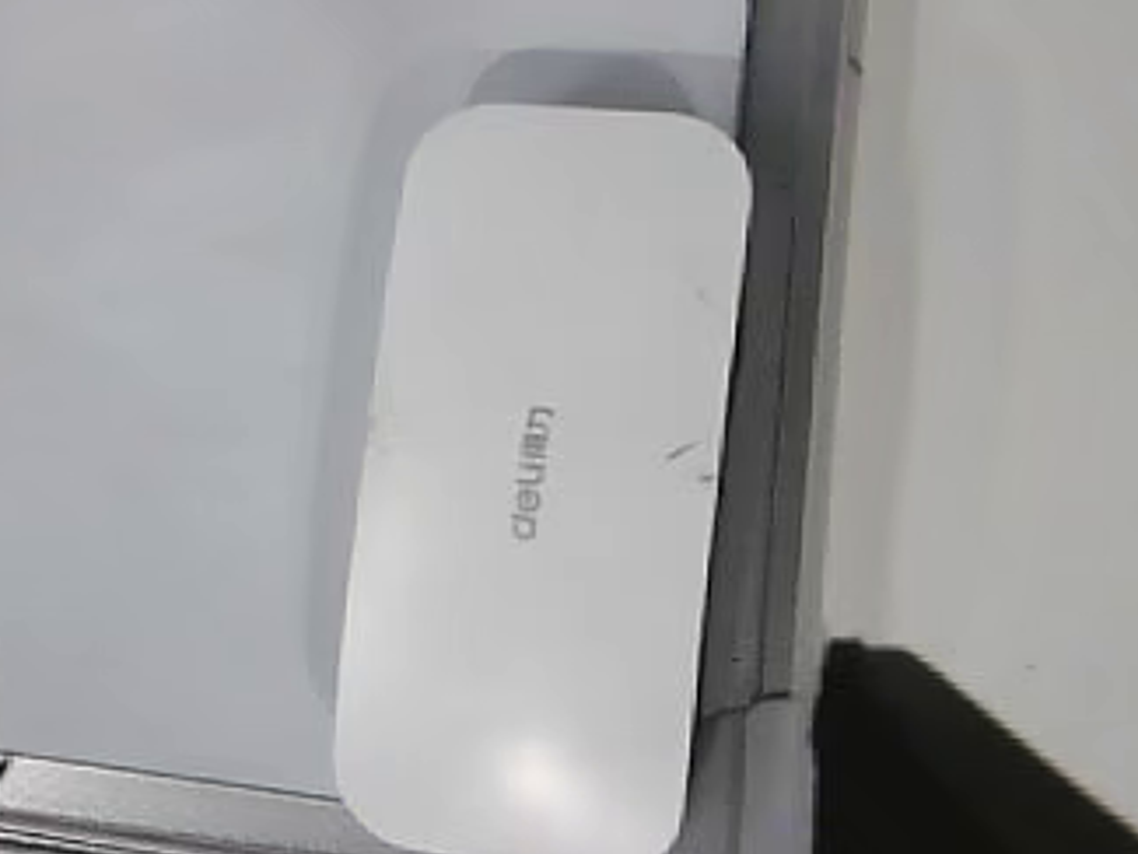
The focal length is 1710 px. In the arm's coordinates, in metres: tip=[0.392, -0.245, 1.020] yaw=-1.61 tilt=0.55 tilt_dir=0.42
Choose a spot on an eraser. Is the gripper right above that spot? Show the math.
Eraser: at (544, 488)
Going straight down, the gripper lands at: (642, 612)
Error right in the image ≈ -0.017 m
Error up in the image ≈ 0.021 m
Image right, in the arm's axes = (cos(yaw), sin(yaw)) = (cos(-1.61), sin(-1.61)) = (-0.039, -0.999)
Image up, in the arm's axes = (-sin(yaw), cos(yaw)) = (0.999, -0.039)
Move = error right · image right + error up · image up = -0.017 · (-0.039, -0.999) + 0.021 · (0.999, -0.039) = (0.022, 0.016) m
New position = tip + move = (0.392, -0.245) + (0.022, 0.016) = (0.414, -0.229) m
Length of the move = √(0.022² + 0.016²) = 0.027 m
Lined up (within 0.02 m)? 0.027 ≥ 0.02, so no
